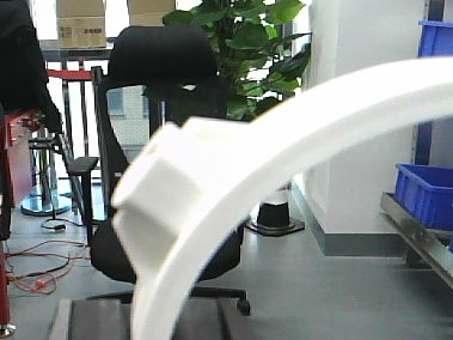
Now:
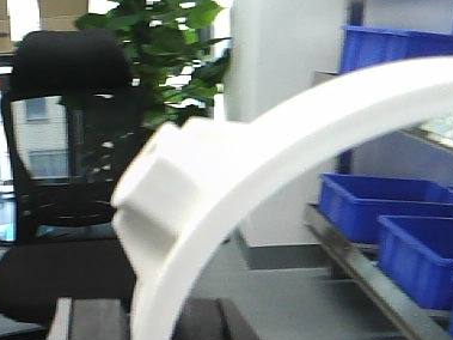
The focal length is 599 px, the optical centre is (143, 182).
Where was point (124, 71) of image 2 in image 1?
[211, 62]
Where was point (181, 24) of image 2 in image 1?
[262, 20]
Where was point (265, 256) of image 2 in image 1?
[341, 243]
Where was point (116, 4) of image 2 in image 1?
[200, 1]
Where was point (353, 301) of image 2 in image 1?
[425, 286]
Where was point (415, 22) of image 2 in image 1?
out of view
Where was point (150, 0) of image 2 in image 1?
out of view
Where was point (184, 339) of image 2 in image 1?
on the gripper
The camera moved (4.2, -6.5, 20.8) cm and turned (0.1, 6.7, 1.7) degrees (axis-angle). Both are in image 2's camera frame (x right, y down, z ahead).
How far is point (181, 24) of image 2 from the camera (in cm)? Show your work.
Match in image 1: (262, 20)
Lens distortion: small
Without the rotation = (262, 20) rotated by (-0.1, -6.7, -1.7) degrees = (186, 21)
Parallax in x = 186 - 181 = 5 px, too small to triangulate
Depth by eye: about 275.6 cm
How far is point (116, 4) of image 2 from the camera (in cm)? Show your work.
Match in image 1: (200, 1)
Lens distortion: small
Without the rotation = (200, 1) rotated by (-0.1, -6.7, -1.7) degrees = (124, 2)
Parallax in x = 124 - 116 = 8 px, too small to triangulate
Depth by eye: about 283.2 cm
